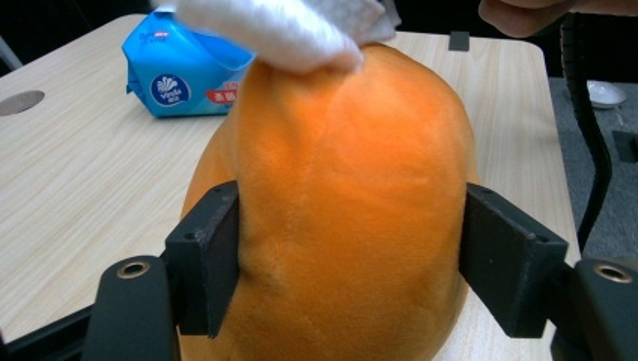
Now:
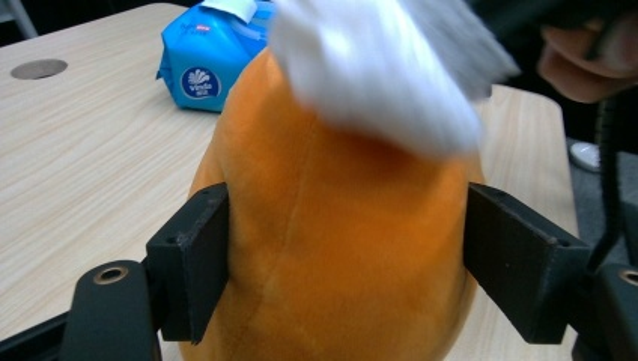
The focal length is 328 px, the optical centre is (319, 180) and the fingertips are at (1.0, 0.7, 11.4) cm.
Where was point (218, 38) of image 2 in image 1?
[178, 41]
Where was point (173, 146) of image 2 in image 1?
[154, 157]
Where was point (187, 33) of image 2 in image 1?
[147, 42]
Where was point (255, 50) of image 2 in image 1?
[215, 47]
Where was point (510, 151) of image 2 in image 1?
[493, 97]
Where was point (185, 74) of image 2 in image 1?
[153, 83]
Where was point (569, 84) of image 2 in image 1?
[505, 22]
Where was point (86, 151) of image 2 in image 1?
[72, 175]
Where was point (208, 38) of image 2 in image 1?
[168, 43]
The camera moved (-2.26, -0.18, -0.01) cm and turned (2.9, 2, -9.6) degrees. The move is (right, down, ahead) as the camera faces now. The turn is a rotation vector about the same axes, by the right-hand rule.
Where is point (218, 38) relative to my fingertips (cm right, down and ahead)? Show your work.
Same point in image 1: (178, 41)
Lens distortion: small
With the camera's turn undone = (178, 41) rotated by (-2.9, -2, 9.6) degrees = (191, 36)
Shift in x = 191 - 218 = -27 px
Pixels from centre = 191 - 319 = -128 px
Depth = (focal length · move right - pixels from centre · move ahead) / shift = (328 · (-2.26) - (-128) · (-0.01)) / (-27) = (-741.28 - 1.28) / (-27) = -742.56 / (-27) = 27.5 cm
Right of the camera ≈ -8.5 cm
Down from the camera ≈ -12.1 cm
From the fingertips = (right, down, depth) - fingertips = (-8.5, -12.1, 27.5) - (1.0, 0.7, 11.4) = (-9.5, -12.8, 16.1) cm
Would closing now pinch that exact spot? no
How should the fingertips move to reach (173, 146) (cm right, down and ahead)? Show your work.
Same point in image 1: (154, 157)
Lens distortion: small
With the camera's turn undone = (154, 157) rotated by (-2.9, -2, 9.6) degrees = (145, 145)
Shift in x = 145 - 173 = -28 px
Pixels from centre = 145 - 319 = -174 px
Depth = (focal length · move right - pixels from centre · move ahead) / shift = (328 · (-2.26) - (-174) · (-0.01)) / (-28) = (-741.28 - 1.74) / (-28) = -743.02 / (-28) = 26.5 cm
Right of the camera = (x - centre x) · depth / focal length = (173 - 319) · 26.5 / 328 = -11.8 cm
Down from the camera = (y - centre y) · depth / focal length = (146 - 180) · 26.5 / 328 = -2.7 cm
From the fingertips = (right, down, depth) - fingertips = (-11.8, -2.7, 26.5) - (1.0, 0.7, 11.4) = (-12.8, -3.4, 15.1) cm
Would closing now pinch that exact spot? no
